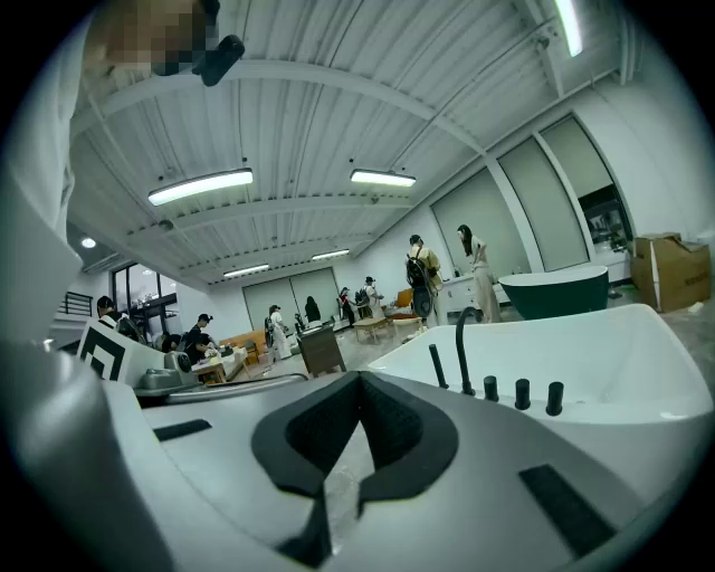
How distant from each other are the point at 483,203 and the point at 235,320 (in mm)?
7176

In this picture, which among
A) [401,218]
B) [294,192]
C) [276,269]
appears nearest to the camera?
[294,192]

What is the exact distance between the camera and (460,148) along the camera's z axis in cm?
215.3

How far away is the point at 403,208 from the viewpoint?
3946 millimetres

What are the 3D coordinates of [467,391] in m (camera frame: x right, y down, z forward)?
(0.375, 0.370, 0.473)

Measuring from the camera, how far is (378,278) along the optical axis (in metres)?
5.898

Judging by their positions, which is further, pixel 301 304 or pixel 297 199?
pixel 301 304

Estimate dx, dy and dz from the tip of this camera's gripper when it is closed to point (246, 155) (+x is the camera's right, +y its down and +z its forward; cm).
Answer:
(-127.1, -151.3, 129.3)

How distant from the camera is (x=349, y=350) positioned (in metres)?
3.464

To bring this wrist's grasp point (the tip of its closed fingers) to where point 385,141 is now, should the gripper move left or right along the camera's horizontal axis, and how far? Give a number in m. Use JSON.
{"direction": "right", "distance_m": 0.357}

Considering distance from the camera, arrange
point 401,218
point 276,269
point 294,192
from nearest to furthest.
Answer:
point 294,192, point 401,218, point 276,269

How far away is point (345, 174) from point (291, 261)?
354.0 centimetres

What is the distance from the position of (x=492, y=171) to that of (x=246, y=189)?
12.858 feet

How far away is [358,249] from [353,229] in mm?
1224

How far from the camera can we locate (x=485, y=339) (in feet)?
3.133

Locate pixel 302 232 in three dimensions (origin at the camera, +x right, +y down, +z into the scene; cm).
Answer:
(-137.7, -125.5, 379.8)

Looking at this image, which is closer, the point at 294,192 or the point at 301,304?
the point at 294,192

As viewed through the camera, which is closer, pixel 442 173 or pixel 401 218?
pixel 442 173

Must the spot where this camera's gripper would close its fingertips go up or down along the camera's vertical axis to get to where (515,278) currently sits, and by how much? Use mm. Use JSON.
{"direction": "up", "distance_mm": 140}

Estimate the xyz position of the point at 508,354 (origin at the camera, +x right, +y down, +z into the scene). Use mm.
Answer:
(852, 396, 739)

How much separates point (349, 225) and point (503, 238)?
135.86 inches

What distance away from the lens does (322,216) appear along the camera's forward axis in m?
3.376

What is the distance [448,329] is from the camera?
1232mm

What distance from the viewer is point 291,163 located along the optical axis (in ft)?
5.878

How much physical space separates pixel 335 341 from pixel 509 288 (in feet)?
7.376

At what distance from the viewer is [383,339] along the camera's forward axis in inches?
139.52

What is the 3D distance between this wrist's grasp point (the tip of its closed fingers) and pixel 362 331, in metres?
4.895
